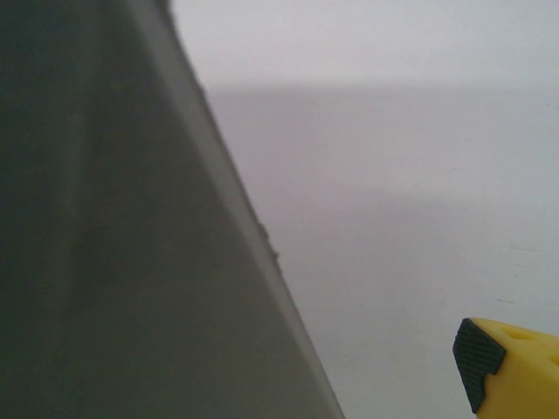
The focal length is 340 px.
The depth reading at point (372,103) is 26.2 cm.
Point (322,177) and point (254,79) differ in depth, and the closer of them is point (322,177).
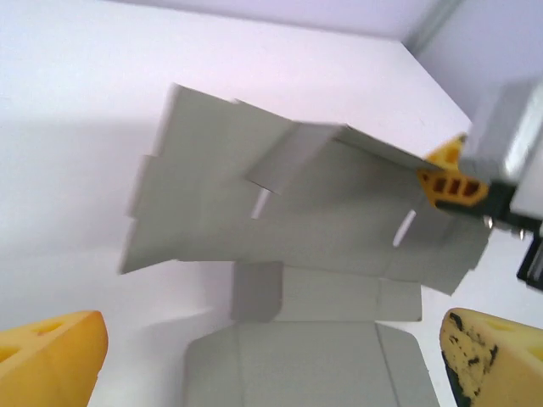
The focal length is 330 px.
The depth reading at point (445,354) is 9.1 cm.
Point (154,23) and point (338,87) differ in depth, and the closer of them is point (154,23).
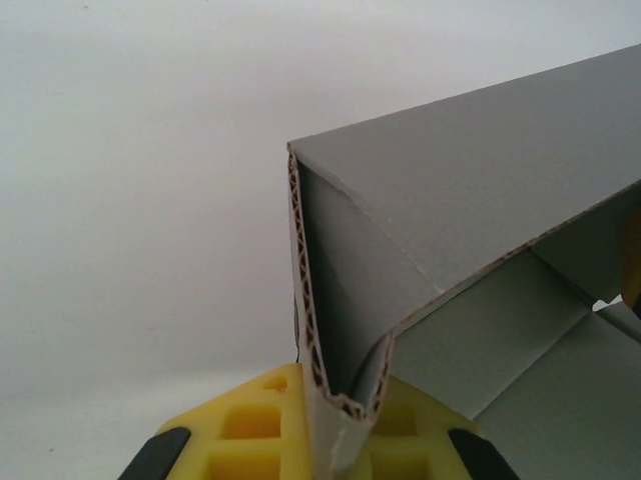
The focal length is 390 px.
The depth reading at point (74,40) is 23.5 cm.
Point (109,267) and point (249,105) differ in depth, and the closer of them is point (109,267).
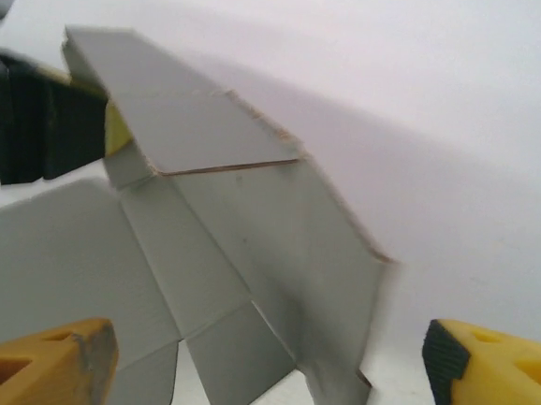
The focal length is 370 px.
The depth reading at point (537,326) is 21.6 cm.
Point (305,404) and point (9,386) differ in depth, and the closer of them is point (9,386).
